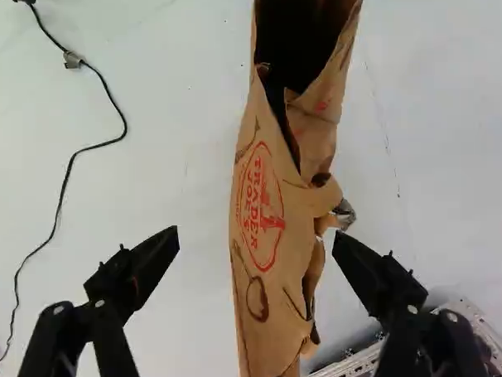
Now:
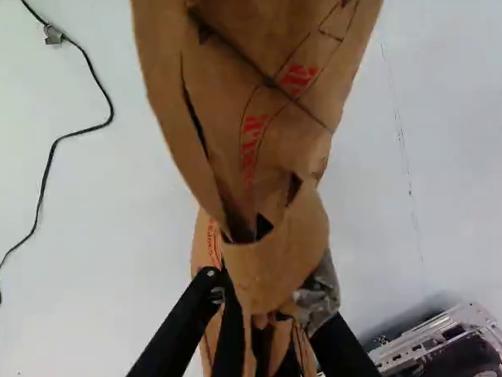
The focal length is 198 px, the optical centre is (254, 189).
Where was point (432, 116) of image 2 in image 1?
[414, 125]
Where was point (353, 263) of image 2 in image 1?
hidden
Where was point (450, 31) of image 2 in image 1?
[428, 48]
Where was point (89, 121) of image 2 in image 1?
[104, 136]
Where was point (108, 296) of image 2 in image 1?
hidden
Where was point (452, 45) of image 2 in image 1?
[431, 60]
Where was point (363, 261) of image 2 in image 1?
hidden
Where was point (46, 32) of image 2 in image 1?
[66, 58]
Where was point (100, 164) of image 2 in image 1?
[115, 174]
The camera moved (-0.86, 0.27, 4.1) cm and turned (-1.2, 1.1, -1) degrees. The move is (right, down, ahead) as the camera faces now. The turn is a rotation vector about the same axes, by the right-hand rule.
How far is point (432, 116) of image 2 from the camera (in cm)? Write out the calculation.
Same point in image 1: (414, 125)
Lens distortion: small
Without the rotation = (414, 125) rotated by (1.2, -1.1, 1) degrees = (410, 124)
Disparity in x = 410 - 432 = -22 px
Pixels from centre = 410 - 254 = 156 px
Depth = (focal length * move right - pixels from centre * move ahead) / disparity = (198 * (-0.86) - 156 * 4.1) / (-22) = (-170.28 - 639.6) / (-22) = -809.88 / (-22) = 36.8 cm
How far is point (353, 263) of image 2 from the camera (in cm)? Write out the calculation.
Same point in image 1: hidden, so can't triangulate
Depth by eye: about 46.6 cm
